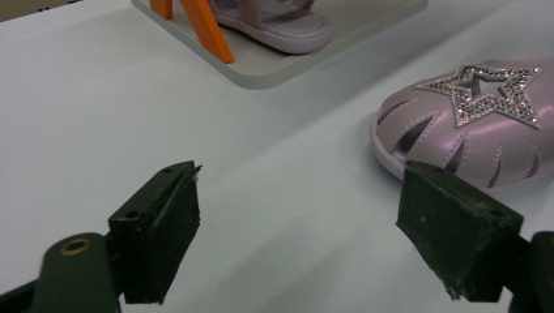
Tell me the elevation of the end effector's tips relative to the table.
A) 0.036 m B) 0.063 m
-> A
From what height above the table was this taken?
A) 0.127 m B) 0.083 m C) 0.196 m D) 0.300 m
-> A
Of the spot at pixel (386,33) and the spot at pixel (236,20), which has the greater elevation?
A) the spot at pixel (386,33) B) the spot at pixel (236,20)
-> B
